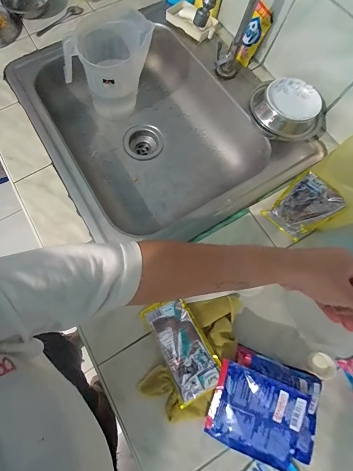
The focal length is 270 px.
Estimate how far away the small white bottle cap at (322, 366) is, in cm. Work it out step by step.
Opposite edges: (322, 352), (322, 381)
Actual size across the line of sight ≈ 4.7 cm
Apparent size = 381 - 352 = 29 px
Depth = focal length · actual size / apparent size = 270 · 4.7 / 29 = 43.8 cm
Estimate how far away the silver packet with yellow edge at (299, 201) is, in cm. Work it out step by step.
Opposite edges: (282, 230), (328, 184)
Actual size across the line of sight ≈ 11.7 cm
Apparent size = √((328 - 282)² + (230 - 184)²) = 65 px
Depth = focal length · actual size / apparent size = 270 · 11.7 / 65 = 48.6 cm
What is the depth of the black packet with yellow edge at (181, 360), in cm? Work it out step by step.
Opposite edges: (163, 303), (202, 395)
Actual size across the line of sight ≈ 16.8 cm
Apparent size = √((202 - 163)² + (395 - 303)²) = 100 px
Depth = focal length · actual size / apparent size = 270 · 16.8 / 100 = 45.4 cm
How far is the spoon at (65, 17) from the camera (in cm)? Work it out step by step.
Opposite edges: (36, 34), (83, 8)
Actual size across the line of sight ≈ 14.7 cm
Apparent size = √((83 - 36)² + (34 - 8)²) = 54 px
Depth = focal length · actual size / apparent size = 270 · 14.7 / 54 = 73.5 cm
